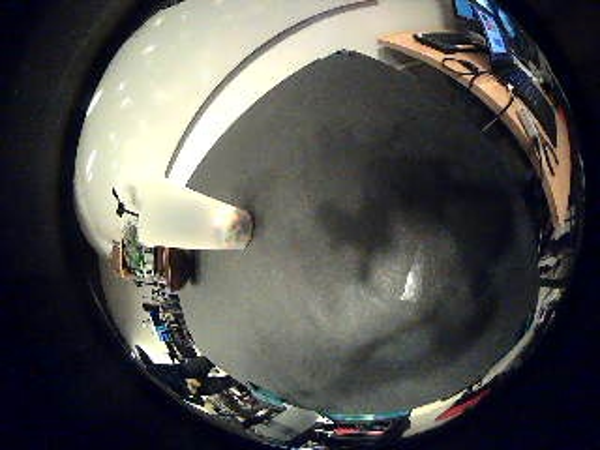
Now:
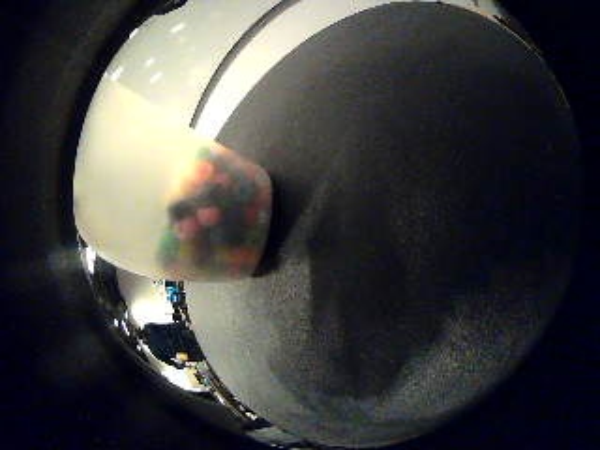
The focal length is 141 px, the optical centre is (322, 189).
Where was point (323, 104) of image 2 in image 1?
[262, 186]
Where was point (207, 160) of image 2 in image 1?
[234, 213]
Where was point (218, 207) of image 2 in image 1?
[240, 224]
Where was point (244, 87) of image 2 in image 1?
[212, 137]
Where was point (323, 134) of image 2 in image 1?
[263, 199]
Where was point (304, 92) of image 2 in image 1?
[256, 176]
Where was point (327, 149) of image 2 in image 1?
[264, 205]
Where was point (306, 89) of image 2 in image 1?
[256, 174]
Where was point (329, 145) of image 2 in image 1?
[264, 203]
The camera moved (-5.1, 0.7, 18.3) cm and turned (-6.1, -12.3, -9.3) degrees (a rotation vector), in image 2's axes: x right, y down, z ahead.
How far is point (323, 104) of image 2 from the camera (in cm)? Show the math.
Match in image 1: (262, 186)
Lens distortion: too large to triangulate
Depth by eye ≈ 7.9 cm
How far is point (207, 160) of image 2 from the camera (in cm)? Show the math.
Match in image 1: (234, 213)
Lens distortion: too large to triangulate
Depth by eye ≈ 4.5 cm
